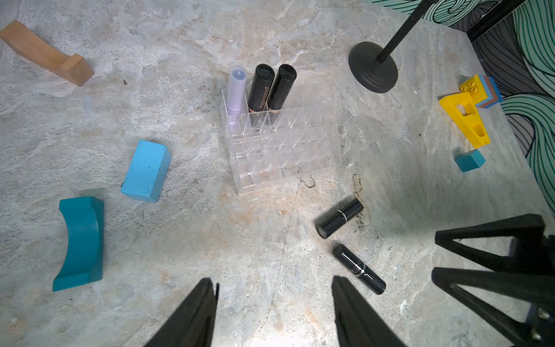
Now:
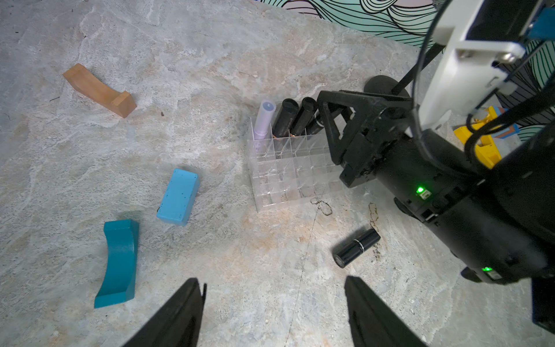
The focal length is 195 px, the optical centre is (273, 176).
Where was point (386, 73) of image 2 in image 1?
[372, 40]
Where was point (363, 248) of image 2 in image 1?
[346, 219]
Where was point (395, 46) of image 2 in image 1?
[381, 12]
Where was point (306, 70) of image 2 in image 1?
[287, 36]
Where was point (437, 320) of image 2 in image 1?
[417, 284]
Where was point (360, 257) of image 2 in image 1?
[343, 228]
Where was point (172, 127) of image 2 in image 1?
[137, 97]
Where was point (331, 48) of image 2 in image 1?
[314, 12]
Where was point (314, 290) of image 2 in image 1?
[296, 262]
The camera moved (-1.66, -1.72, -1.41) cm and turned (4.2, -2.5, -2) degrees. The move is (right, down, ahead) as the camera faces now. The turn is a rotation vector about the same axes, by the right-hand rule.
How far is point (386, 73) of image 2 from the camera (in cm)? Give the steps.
Match in image 1: (372, 40)
Lens distortion: small, but non-square pixels can throw off triangulation
Depth by eye ~ 46.7 cm
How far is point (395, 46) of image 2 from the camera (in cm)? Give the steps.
Match in image 1: (381, 12)
Lens distortion: small, but non-square pixels can throw off triangulation
Depth by eye ~ 51.9 cm
